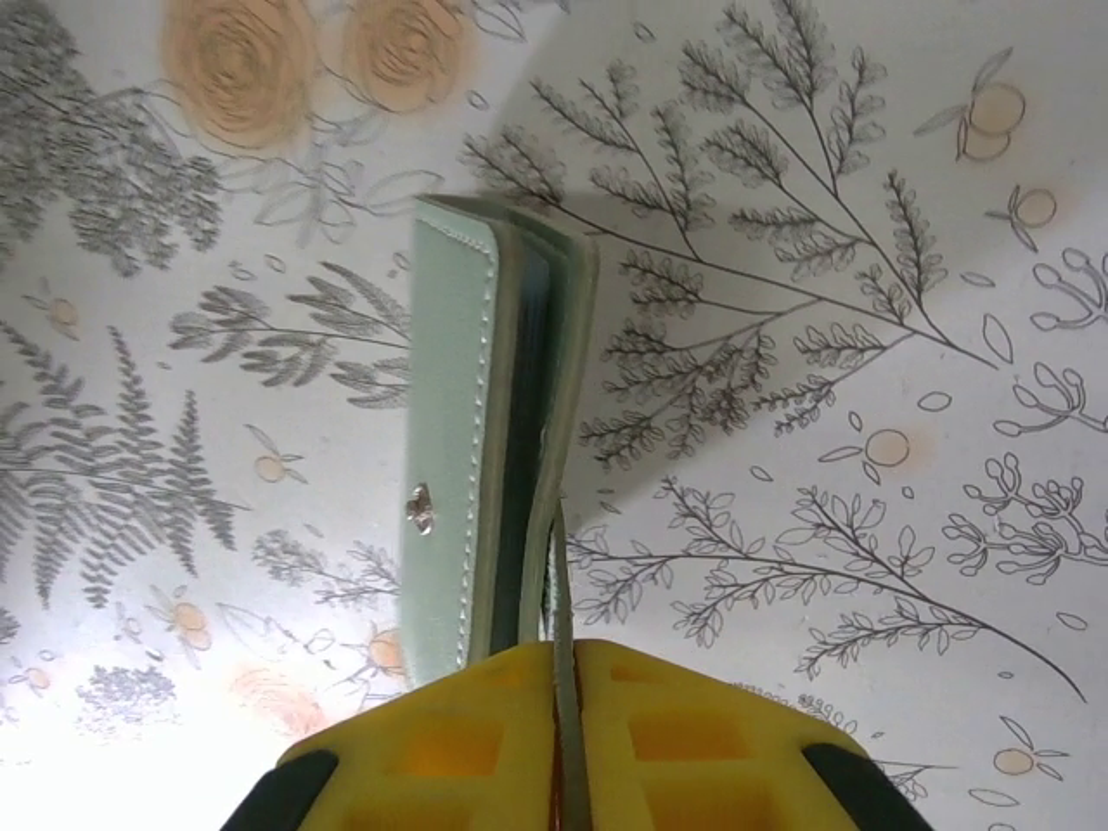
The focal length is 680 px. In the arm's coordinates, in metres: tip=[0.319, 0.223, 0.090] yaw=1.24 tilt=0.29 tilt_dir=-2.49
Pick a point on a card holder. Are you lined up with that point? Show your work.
Card holder: pixel (450, 433)
Going straight down, the gripper lands at: (639, 476)
Error right in the picture ≈ -0.044 m
Error up in the picture ≈ 0.012 m
Picture right, in the arm's axes = (cos(yaw), sin(yaw)) = (cos(1.24), sin(1.24)) = (0.325, 0.946)
Picture up, in the arm's axes = (-sin(yaw), cos(yaw)) = (-0.946, 0.325)
Move = error right × picture right + error up × picture up = -0.044 × (0.325, 0.946) + 0.012 × (-0.946, 0.325) = (-0.026, -0.038) m
Target = tip + move = (0.319, 0.223) + (-0.026, -0.038) = (0.293, 0.185) m
Length of the move = √((-0.026)² + (-0.038)²) = 0.046 m
Lined up (within 0.02 m)? 0.046 ≥ 0.02, so no
